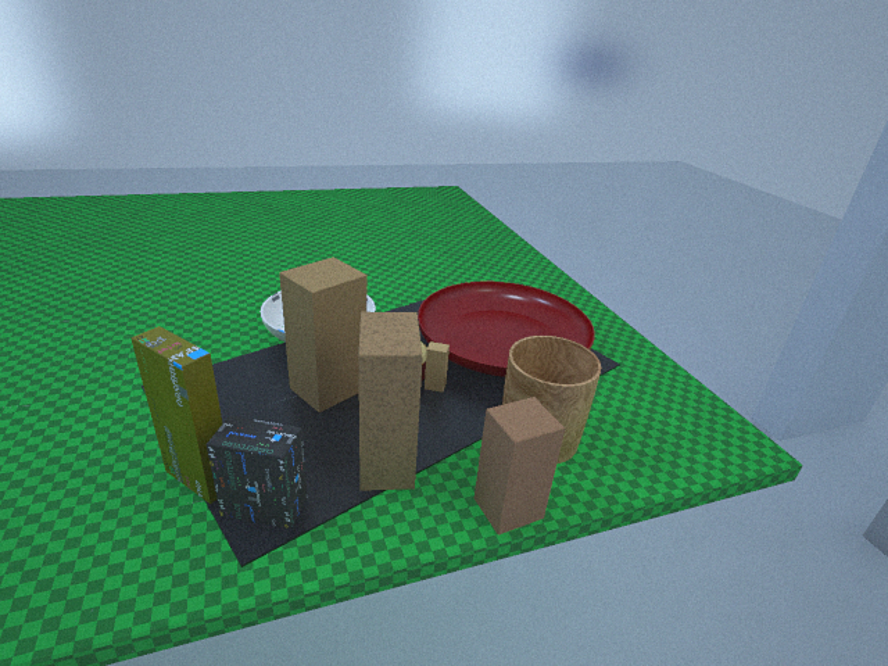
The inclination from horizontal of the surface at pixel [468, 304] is 24°.
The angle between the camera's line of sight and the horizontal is 31°.
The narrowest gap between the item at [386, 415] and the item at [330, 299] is 2.6 in.
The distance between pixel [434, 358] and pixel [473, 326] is 7.0 in.
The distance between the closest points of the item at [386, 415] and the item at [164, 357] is 4.7 in.
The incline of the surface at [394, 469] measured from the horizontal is 90°.
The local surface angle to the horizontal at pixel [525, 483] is 90°.
